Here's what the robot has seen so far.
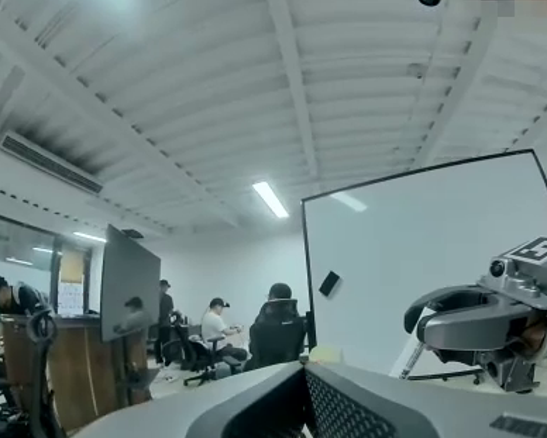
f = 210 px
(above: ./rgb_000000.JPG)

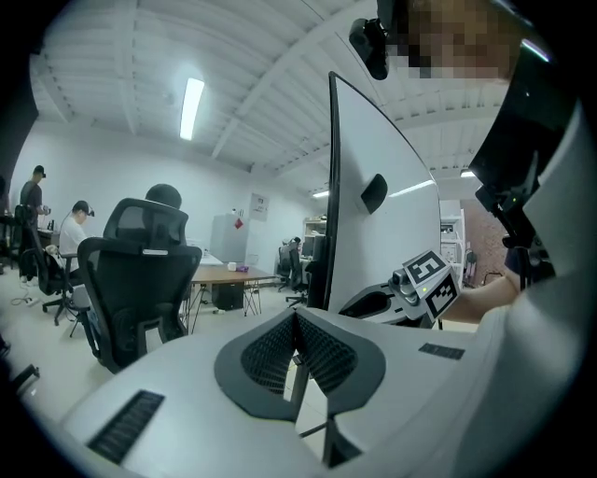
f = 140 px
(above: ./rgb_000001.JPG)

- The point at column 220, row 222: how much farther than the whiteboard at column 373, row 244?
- 2.03 m
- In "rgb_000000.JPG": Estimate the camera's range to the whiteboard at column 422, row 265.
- 0.73 m
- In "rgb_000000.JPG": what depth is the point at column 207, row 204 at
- 3.61 m
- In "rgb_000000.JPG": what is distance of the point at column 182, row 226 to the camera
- 5.02 m
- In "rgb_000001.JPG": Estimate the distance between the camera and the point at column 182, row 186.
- 2.23 m
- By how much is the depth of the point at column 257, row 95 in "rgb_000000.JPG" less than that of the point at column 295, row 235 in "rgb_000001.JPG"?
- 2.08 m
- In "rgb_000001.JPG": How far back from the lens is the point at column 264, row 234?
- 3.39 m
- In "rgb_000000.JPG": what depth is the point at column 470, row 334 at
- 0.11 m
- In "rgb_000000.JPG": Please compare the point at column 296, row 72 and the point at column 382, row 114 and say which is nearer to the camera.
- the point at column 296, row 72
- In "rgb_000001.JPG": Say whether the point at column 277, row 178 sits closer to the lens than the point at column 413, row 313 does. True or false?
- false
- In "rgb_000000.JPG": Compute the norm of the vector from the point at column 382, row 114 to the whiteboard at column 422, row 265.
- 1.97 m
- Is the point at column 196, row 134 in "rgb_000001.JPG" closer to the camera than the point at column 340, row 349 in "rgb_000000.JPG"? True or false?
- false
